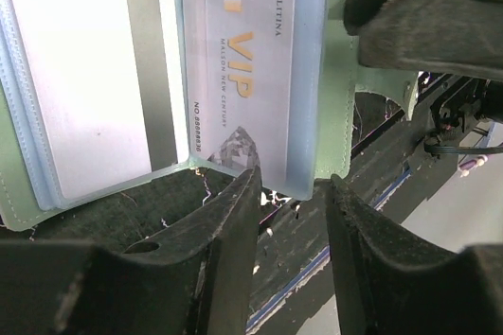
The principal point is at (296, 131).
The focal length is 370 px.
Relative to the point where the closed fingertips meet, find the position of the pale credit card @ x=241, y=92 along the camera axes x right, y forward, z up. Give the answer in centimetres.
(-2.0, -0.1, 3.5)
